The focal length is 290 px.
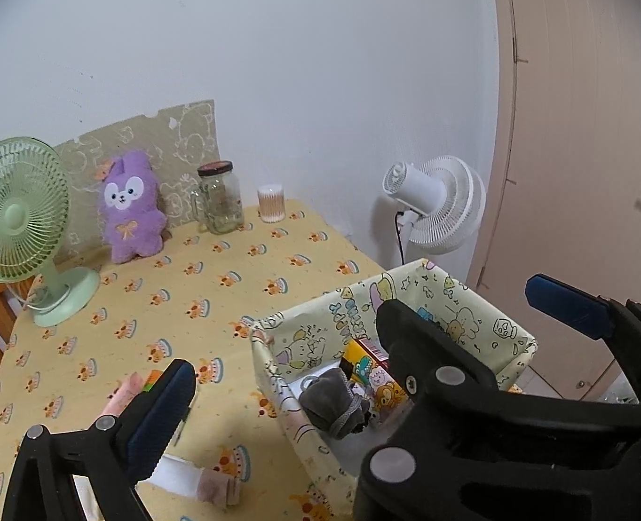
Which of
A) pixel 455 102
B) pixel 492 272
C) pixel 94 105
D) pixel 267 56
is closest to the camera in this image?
pixel 94 105

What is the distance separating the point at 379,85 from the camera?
0.694m

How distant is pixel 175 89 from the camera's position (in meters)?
0.483

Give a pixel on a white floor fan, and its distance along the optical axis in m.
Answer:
[440,206], 0.718 m

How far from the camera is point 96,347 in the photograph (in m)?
0.306

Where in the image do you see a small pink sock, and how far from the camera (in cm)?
[219,490], 16.1 cm

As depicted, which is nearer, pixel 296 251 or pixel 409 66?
pixel 296 251

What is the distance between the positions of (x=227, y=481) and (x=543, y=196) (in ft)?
3.956

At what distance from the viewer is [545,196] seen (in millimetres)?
826

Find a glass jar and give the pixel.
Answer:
(219,201)

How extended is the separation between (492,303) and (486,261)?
210 millimetres

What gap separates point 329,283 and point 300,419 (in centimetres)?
28.2

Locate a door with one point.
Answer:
[590, 140]

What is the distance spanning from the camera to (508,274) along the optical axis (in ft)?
3.550

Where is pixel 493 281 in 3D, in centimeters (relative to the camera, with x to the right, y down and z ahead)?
(80.4, 8.5, 117.6)

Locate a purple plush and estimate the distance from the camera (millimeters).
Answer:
[132,208], 468 millimeters

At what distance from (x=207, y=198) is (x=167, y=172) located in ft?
0.457

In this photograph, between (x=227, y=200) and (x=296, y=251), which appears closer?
(x=296, y=251)

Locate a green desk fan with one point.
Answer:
(12, 215)

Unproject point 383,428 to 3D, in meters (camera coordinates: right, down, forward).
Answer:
(0.058, 0.148, 0.223)

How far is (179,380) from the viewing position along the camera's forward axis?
0.093 meters

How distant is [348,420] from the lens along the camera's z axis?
0.203 meters

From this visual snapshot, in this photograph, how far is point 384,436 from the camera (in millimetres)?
217
